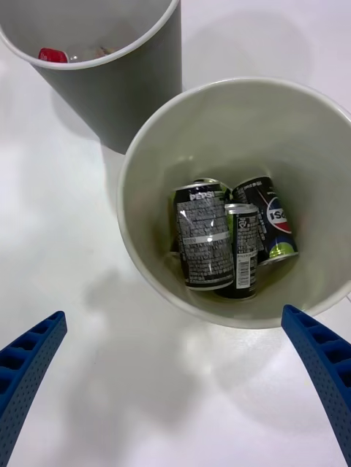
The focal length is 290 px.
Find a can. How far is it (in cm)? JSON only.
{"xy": [276, 237], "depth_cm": 33.3}
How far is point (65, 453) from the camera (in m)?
0.404
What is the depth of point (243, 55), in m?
0.508
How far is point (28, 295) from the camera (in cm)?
46.1
